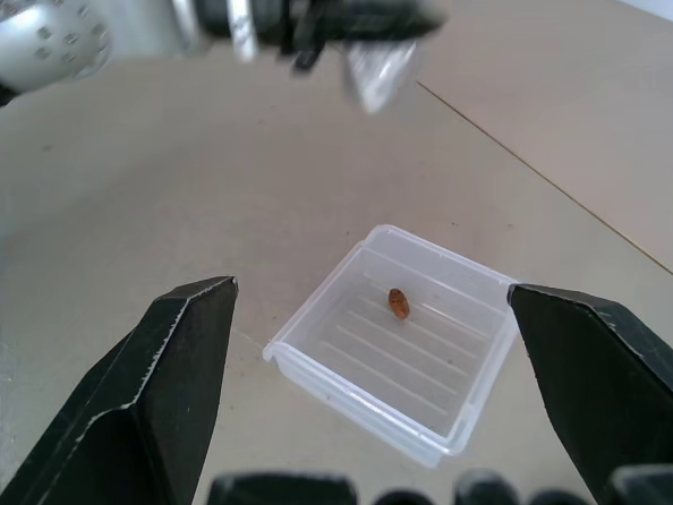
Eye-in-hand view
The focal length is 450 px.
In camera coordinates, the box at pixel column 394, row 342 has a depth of 27cm.
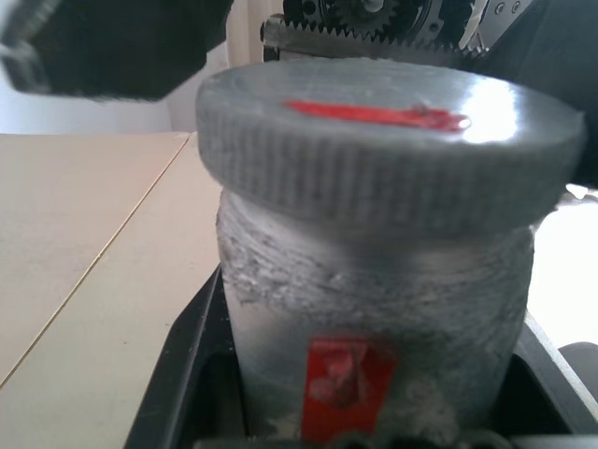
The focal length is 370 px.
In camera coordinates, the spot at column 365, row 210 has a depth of 5cm.
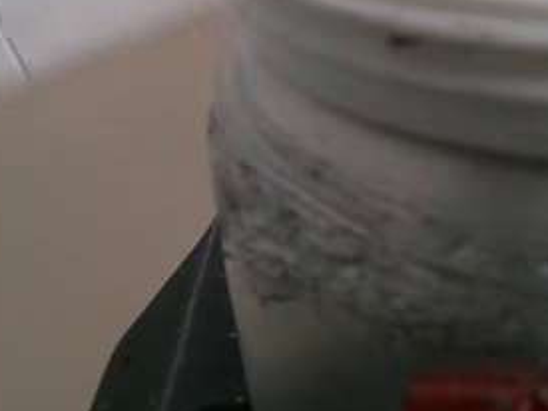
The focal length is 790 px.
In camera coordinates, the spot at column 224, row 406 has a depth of 6cm.
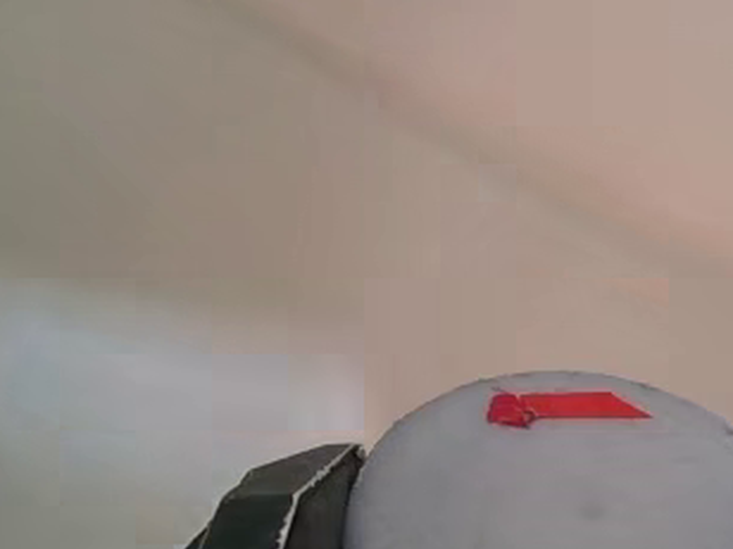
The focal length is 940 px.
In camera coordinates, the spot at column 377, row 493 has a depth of 9cm.
